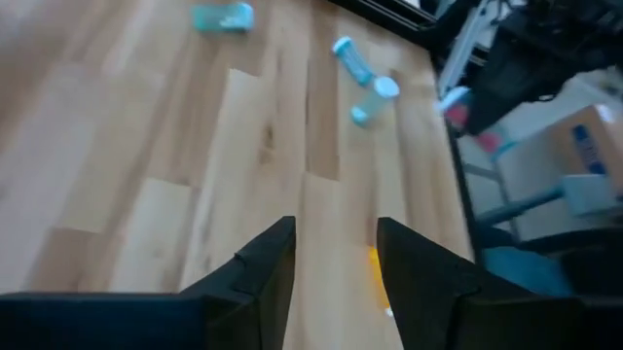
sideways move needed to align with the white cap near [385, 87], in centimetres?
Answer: Taken left-right from the claw, the white cap near [385, 87] is located 6.6 cm to the right.
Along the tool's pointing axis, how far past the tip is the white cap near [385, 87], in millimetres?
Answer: For the fingertips to be even with the white cap near [385, 87], the arm must advance 253 mm.
